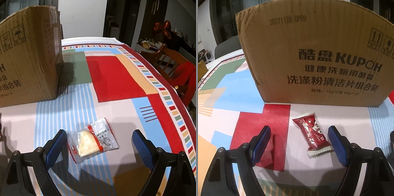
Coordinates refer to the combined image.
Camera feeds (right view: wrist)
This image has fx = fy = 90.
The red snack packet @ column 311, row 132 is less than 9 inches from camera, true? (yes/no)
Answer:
yes
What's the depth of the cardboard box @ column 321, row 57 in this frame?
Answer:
~3.3 inches
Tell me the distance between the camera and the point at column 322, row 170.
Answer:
~3.4 inches
